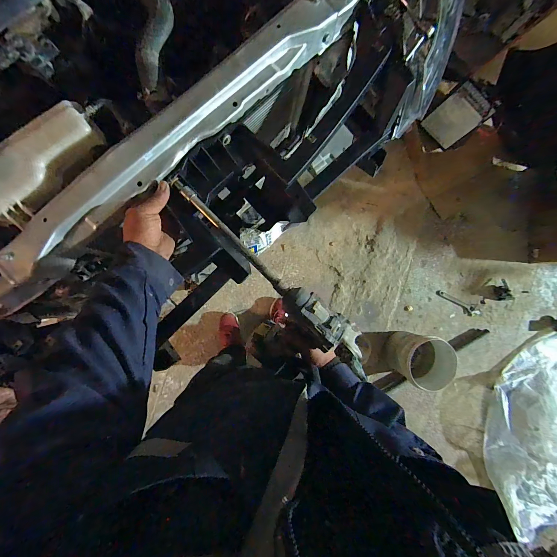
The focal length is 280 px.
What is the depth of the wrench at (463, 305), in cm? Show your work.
Opposite edges: (435, 293), (480, 314)
True size across the view: about 29.0 cm
Size in pixels = sqrt((480 - 435)^2 + (314 - 293)^2) = 50 px
Distance = focal length * true size / size in pixels = 280 * 29.0 / 50 = 162.4 cm
